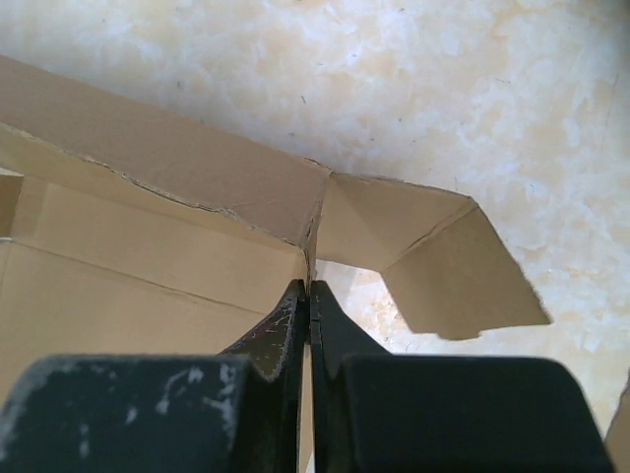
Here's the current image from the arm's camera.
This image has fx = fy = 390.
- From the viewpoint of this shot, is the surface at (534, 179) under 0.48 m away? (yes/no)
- Yes
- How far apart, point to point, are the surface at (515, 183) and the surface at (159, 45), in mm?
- 325 mm
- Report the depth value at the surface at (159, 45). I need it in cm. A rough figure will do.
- 32 cm
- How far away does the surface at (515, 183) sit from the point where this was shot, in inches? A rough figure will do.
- 13 in
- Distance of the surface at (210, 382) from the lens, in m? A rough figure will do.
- 0.03 m
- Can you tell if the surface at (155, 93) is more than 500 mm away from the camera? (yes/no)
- No
